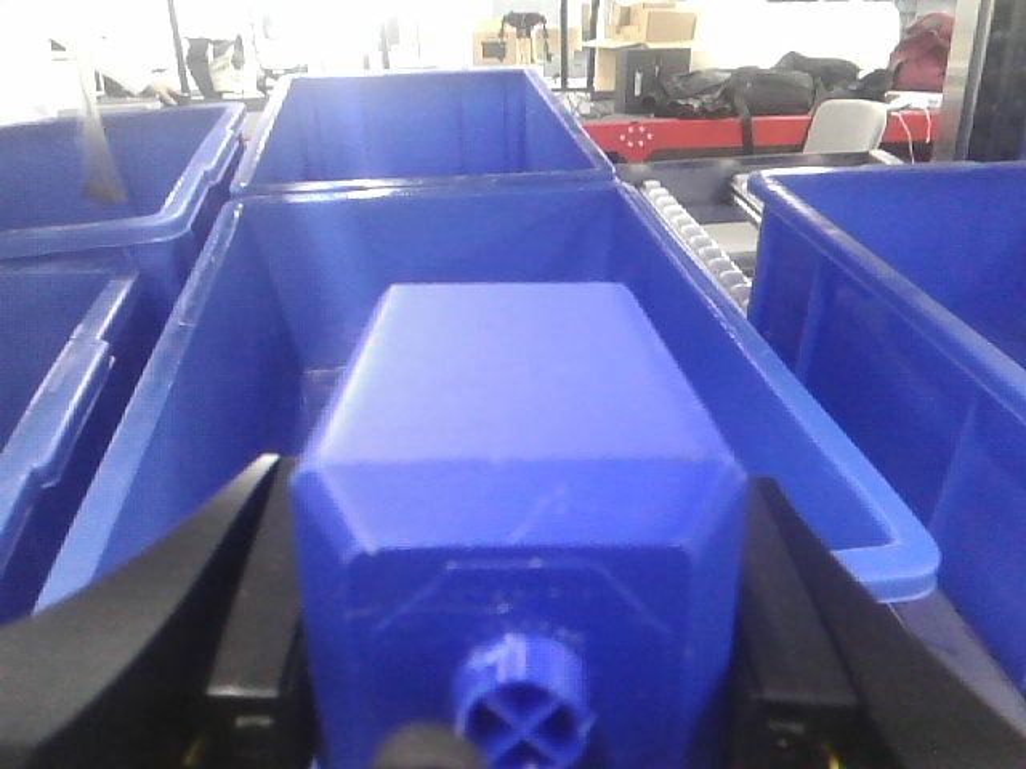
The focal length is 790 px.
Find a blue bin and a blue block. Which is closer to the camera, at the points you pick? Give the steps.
Blue bin: at (492, 127), depth ~ 109.7 cm
Blue block: at (518, 481), depth ~ 7.4 cm
Compare the depths: 7.4 < 109.7
Closer: blue block
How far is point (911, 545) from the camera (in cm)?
33.0
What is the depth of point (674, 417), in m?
0.084
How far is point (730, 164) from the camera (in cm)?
123.0
